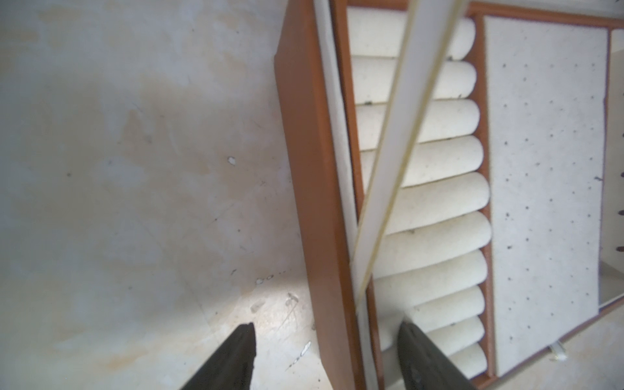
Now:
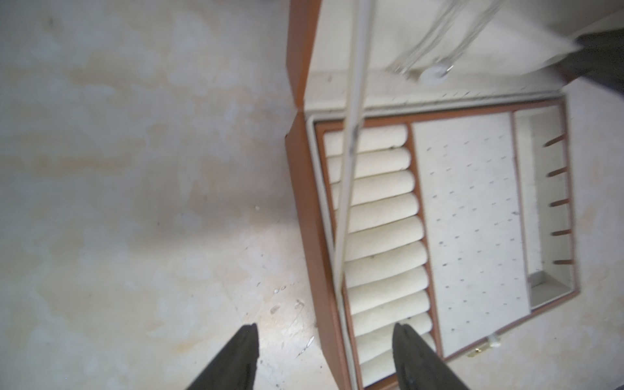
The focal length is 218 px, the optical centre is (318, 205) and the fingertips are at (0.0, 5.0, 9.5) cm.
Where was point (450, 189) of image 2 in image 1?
[526, 135]
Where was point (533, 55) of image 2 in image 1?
out of view
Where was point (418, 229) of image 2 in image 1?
[482, 191]
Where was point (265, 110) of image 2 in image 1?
[243, 12]
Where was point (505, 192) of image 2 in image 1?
[589, 148]
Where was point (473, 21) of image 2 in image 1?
out of view
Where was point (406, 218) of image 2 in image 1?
[464, 174]
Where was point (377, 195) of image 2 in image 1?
[426, 131]
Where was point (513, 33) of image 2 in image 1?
out of view
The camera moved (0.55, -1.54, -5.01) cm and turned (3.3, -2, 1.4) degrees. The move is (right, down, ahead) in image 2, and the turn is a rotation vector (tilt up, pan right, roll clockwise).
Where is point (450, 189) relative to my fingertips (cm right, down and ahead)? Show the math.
Match in image 1: (526, 135)
Lens distortion: small
Without the rotation = (526, 135) rotated by (-3.3, 2, -1.4) degrees = (535, 141)
Parallax in x = 535 - 450 = 85 px
Pixels from centre = 535 - 318 = 217 px
Depth = (focal length × move right - pixels from centre × move ahead) / parallax = (218 × 0.55 - 217 × (-5.01)) / 85 = (119.9 - (-1087.17)) / 85 = 1207.07 / 85 = 14.2 cm
Right of the camera = (x - centre x) × depth / focal length = (450 - 318) × 14.2 / 218 = 8.6 cm
Down from the camera = (y - centre y) × depth / focal length = (189 - 205) × 14.2 / 218 = -1.0 cm
From the fingertips = (right, down, depth) - fingertips = (8.6, -1.0, 14.2) - (0.0, 5.0, 9.5) = (8.6, -6.0, 4.7) cm
Between the fingers? no
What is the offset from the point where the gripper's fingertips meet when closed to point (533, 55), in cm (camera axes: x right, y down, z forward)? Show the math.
Match in image 1: out of view, so can't triangulate
Depth by eye ≈ 13.5 cm
Right of the camera ≈ 13.2 cm
Down from the camera ≈ -8.7 cm
From the fingertips = (right, down, depth) - fingertips = (13.2, -8.7, 13.5) - (0.0, 5.0, 9.5) = (13.2, -13.7, 4.0) cm
Between the fingers? no
